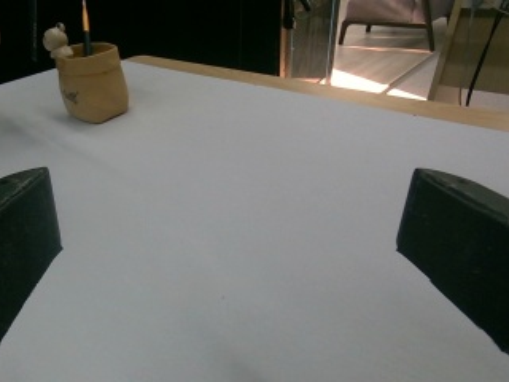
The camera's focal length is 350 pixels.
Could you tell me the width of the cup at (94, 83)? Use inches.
Around 2.9 in

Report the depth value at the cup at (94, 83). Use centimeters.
Around 38.4 cm

